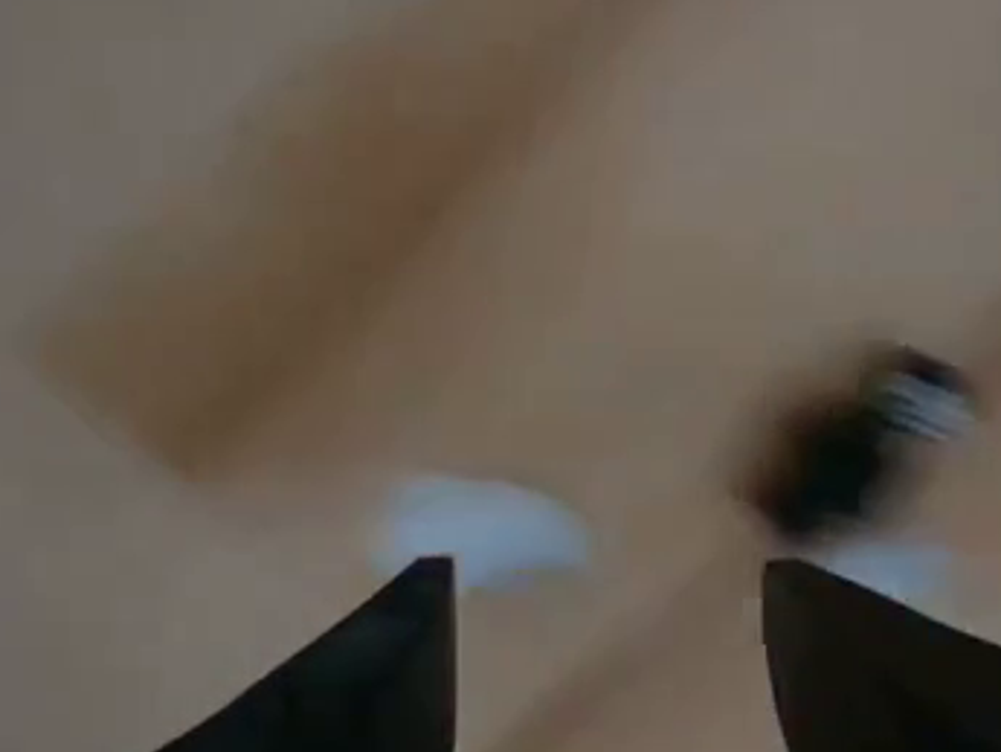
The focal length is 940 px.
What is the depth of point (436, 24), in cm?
11.7
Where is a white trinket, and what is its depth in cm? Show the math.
Position in the image: (477, 526)
Endpoints: (385, 522), (587, 547)
Apparent size = sqrt((587 - 385)**2 + (547 - 522)**2) = 204 px
True size ~ 3.0 cm
Distance from the camera = focal length * true size / apparent size = 940 * 3.0 / 204 = 13.8 cm
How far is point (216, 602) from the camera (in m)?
0.134
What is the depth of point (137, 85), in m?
0.113
